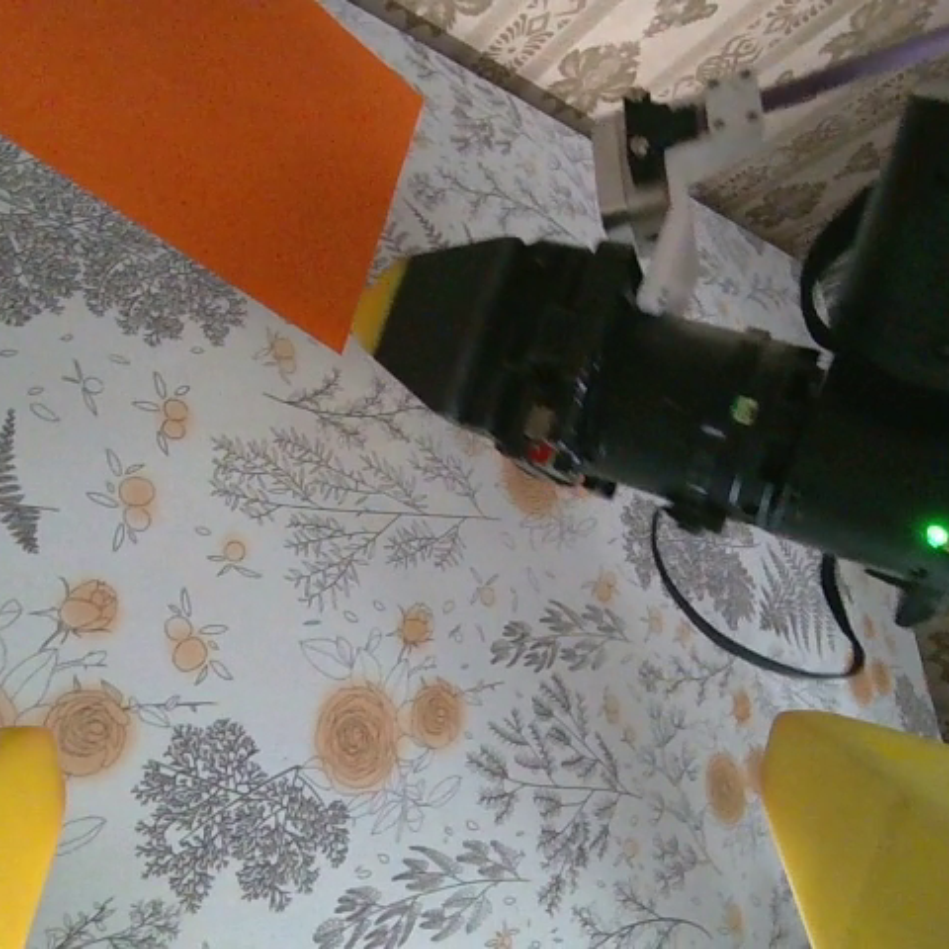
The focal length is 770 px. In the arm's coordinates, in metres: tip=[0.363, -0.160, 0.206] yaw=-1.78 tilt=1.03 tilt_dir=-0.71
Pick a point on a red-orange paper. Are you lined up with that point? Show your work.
Red-orange paper: at (238, 127)
Going straight down, the gripper lands at: (23, 786)
Gap right in the image ~ 0.044 m
Gap up in the image ~ 0.284 m
Image right, in the arm's axes = (cos(yaw), sin(yaw)) = (cos(-1.78), sin(-1.78)) = (-0.208, -0.978)
Image up, in the arm's axes = (-sin(yaw), cos(yaw)) = (0.978, -0.208)
Move = gap right * image right + gap up * image up = 0.044 * (-0.208, -0.978) + 0.284 * (0.978, -0.208) = (0.269, -0.102) m
New position = tip + move = (0.363, -0.160) + (0.269, -0.102) = (0.632, -0.262) m
Length of the move = sqrt(0.269**2 + (-0.102)**2) = 0.288 m
Lined up (within 0.02 m)? 0.288 >= 0.02, so no
